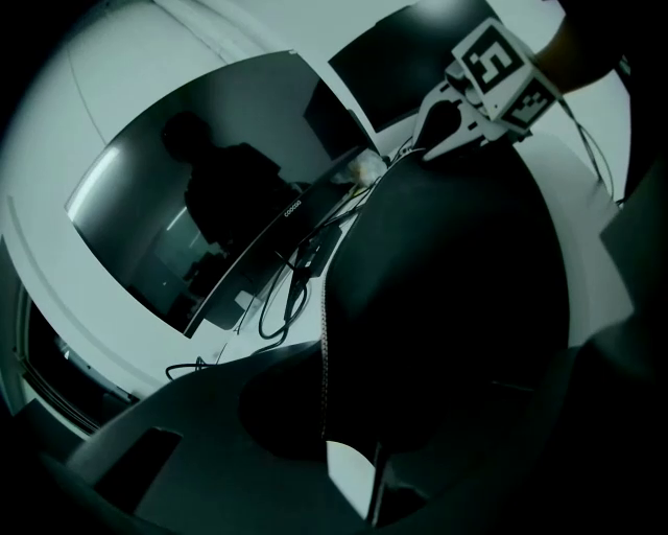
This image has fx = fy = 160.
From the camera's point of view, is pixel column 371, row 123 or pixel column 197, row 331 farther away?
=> Pixel column 371, row 123
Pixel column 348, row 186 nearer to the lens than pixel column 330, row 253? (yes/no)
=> No
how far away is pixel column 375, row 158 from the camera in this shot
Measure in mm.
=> 397 millimeters
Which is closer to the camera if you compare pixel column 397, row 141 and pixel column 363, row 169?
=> Pixel column 363, row 169
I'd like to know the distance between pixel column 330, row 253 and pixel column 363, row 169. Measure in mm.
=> 283 millimeters
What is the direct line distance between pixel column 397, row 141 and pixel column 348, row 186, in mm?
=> 394 millimeters
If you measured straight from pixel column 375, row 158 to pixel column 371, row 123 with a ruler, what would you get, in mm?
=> 176 millimeters
